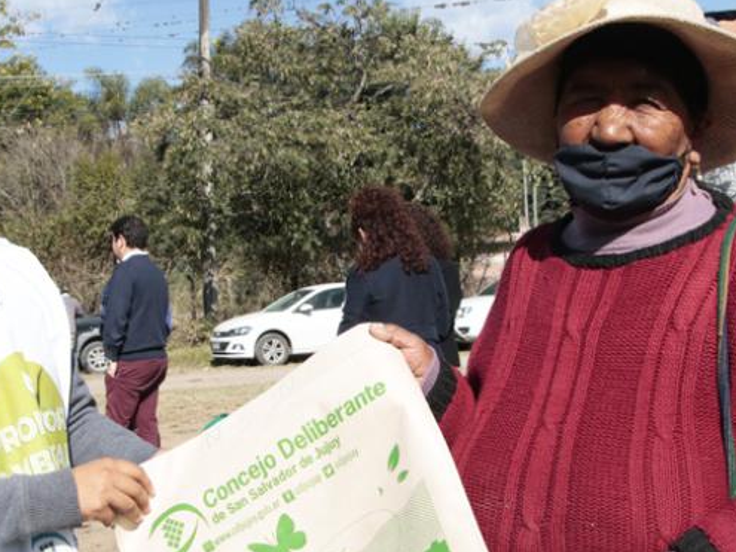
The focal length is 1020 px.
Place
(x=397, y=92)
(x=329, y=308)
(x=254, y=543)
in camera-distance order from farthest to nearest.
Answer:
(x=397, y=92) > (x=329, y=308) > (x=254, y=543)

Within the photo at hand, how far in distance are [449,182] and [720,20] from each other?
16.6 meters

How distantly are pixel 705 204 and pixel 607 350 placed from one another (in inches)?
12.3

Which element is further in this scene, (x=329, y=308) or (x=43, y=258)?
(x=43, y=258)

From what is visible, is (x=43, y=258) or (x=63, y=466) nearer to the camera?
(x=63, y=466)

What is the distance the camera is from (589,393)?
174 cm

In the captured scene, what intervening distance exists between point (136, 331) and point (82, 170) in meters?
22.6

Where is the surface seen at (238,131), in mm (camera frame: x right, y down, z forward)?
(-2274, -2535, 17838)

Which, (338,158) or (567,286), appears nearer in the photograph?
(567,286)

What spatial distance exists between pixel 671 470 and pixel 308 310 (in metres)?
14.4

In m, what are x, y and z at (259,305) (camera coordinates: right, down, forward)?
(-2.16, 0.59, 20.23)

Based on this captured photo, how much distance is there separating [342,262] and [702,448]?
1834 cm

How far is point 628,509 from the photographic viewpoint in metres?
1.62

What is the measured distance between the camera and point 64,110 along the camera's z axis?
150ft

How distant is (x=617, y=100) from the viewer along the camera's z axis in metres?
1.80

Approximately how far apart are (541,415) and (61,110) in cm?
4586

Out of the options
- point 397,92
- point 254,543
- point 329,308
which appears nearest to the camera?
point 254,543

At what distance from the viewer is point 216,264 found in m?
19.3

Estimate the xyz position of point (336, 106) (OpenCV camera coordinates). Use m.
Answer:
(-0.59, -3.19, 19.19)

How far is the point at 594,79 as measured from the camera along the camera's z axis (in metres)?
1.84

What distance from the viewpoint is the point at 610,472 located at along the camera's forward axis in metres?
1.66

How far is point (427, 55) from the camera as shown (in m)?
19.0

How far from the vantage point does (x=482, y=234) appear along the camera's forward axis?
68.6 feet
